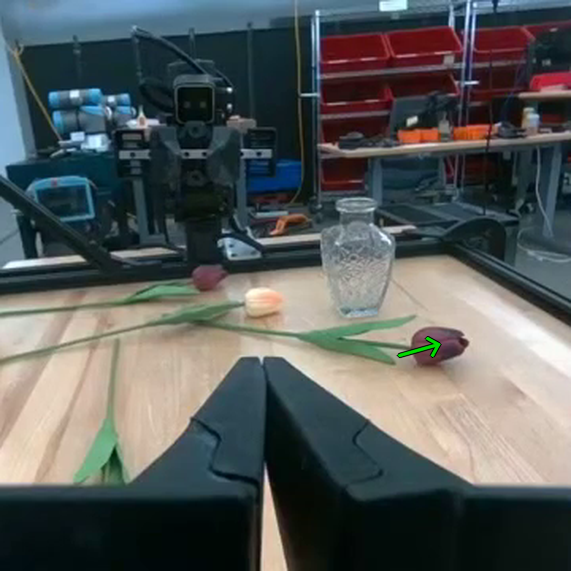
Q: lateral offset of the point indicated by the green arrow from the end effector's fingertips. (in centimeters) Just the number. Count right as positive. 18.7
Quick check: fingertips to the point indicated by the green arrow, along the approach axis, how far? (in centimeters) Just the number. 31.2
